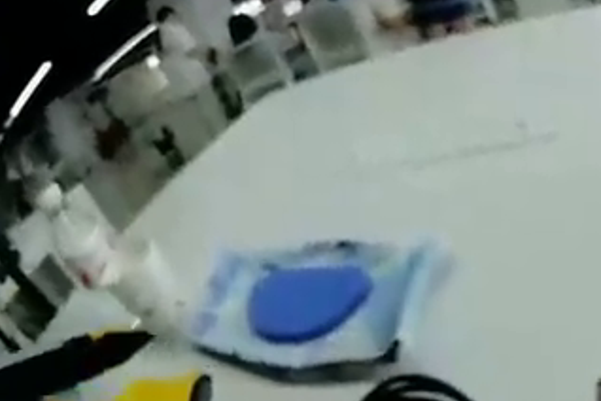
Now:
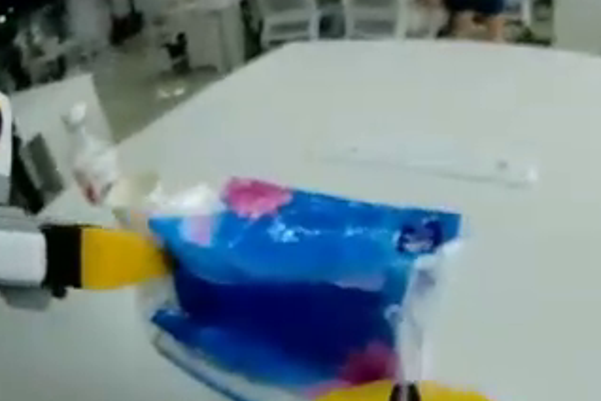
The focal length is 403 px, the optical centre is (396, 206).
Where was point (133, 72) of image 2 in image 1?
[131, 179]
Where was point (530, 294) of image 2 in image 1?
out of view
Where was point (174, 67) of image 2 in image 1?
[168, 162]
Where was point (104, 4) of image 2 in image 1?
[85, 122]
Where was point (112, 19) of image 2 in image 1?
[96, 134]
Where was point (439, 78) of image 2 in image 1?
[424, 76]
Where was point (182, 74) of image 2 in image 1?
[177, 168]
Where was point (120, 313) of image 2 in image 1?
hidden
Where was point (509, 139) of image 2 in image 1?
[515, 104]
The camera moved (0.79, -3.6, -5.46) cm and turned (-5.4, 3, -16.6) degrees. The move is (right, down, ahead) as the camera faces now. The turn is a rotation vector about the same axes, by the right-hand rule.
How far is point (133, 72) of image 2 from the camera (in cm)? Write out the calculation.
Same point in image 1: (131, 179)
Lens distortion: too large to triangulate
Estimated depth ≈ 409.3 cm
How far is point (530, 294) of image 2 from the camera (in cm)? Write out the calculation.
Same point in image 1: out of view, so can't triangulate
Estimated depth ≈ 31.6 cm
